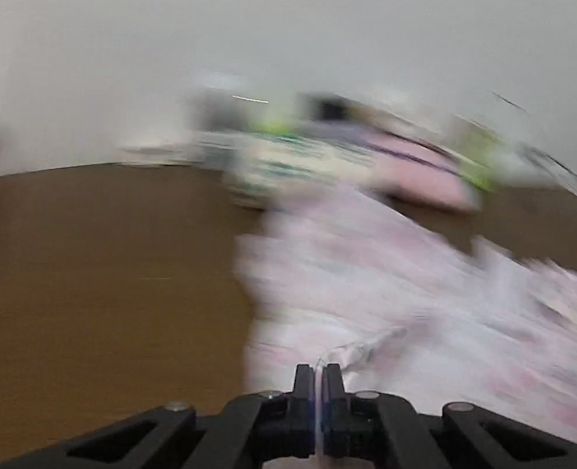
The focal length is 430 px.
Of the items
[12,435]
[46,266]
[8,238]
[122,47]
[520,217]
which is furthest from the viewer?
[122,47]

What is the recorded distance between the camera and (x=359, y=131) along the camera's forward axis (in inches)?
22.69

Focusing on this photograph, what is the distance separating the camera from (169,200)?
19.41 inches

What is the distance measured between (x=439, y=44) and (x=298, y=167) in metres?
0.36

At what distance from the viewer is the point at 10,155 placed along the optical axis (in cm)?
59.8

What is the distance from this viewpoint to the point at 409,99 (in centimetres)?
60.4

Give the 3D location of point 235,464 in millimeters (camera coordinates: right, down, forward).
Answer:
(-10, 40, 69)

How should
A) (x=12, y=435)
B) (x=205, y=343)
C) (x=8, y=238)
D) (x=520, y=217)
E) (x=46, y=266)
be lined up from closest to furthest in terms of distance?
1. (x=12, y=435)
2. (x=205, y=343)
3. (x=46, y=266)
4. (x=8, y=238)
5. (x=520, y=217)

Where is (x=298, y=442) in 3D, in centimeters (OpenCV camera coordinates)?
(0.2, 4.9, 9.4)

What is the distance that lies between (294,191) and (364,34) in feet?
1.06

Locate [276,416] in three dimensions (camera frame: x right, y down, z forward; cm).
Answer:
(-0.4, 4.5, 10.0)

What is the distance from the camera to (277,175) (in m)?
0.44

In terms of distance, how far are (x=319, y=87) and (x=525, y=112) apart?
1.218 ft

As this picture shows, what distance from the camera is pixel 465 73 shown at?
62.8 cm

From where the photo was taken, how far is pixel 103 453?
74 mm

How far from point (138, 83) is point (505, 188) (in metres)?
0.57

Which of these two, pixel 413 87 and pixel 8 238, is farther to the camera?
pixel 413 87

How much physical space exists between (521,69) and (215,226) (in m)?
0.58

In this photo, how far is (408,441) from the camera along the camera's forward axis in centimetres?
7.5

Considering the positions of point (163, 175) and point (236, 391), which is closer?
point (236, 391)

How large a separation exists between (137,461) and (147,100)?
615 mm

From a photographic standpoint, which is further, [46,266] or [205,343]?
[46,266]

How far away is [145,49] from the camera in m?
0.57
